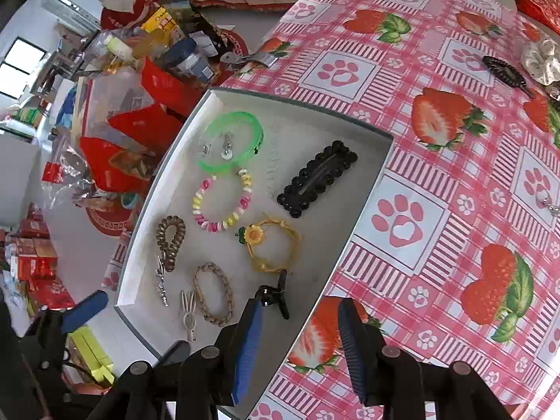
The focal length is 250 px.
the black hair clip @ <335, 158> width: 3 centimetres
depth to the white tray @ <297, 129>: 22 centimetres
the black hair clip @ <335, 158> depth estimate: 21 centimetres
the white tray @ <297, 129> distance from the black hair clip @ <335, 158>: 5 centimetres
